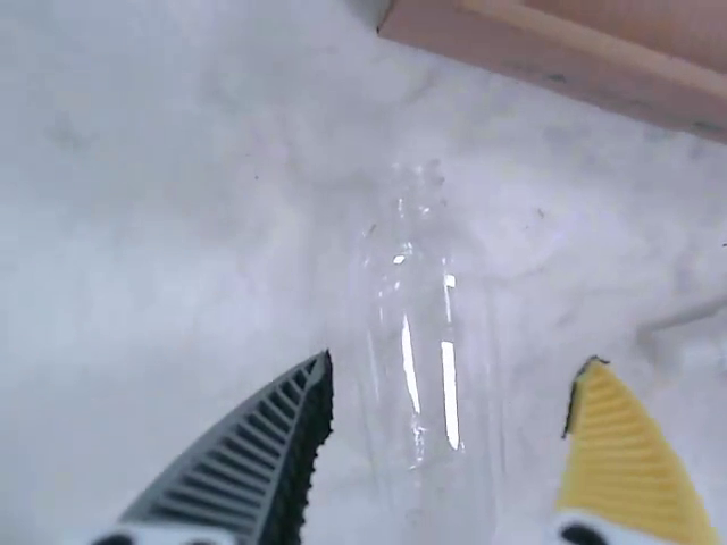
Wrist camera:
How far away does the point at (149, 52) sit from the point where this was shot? approx. 5.9 inches
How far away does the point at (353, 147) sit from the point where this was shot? approx. 6.4 inches
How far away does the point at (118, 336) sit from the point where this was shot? approx. 6.8 inches
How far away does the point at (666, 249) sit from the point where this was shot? approx. 7.2 inches
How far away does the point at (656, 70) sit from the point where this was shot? approx. 4.6 inches
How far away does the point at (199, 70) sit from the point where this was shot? approx. 6.0 inches
